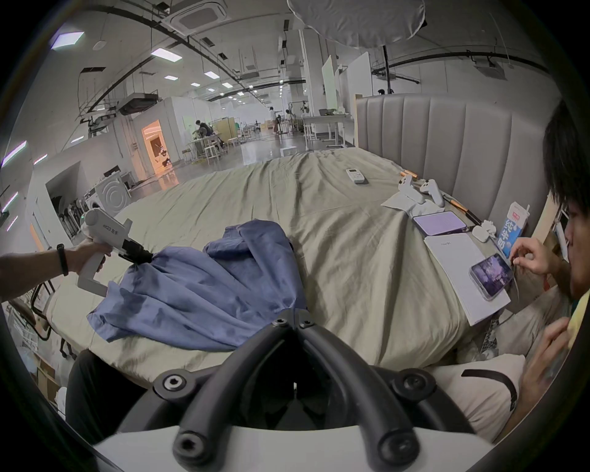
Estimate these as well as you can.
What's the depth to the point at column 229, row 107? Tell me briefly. Approximately 573.3 cm.
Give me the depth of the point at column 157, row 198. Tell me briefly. About 85.6 cm.
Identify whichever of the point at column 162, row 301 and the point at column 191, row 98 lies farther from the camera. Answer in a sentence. The point at column 191, row 98 lies farther out.
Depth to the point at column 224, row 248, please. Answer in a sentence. The camera is 31.7 cm from the point at column 224, row 248.
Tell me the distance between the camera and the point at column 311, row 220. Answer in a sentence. It's 42.4 cm away.
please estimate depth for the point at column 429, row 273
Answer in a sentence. I'd say 25.3 cm.
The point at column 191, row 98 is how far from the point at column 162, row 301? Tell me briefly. Best guess: 901.5 cm.
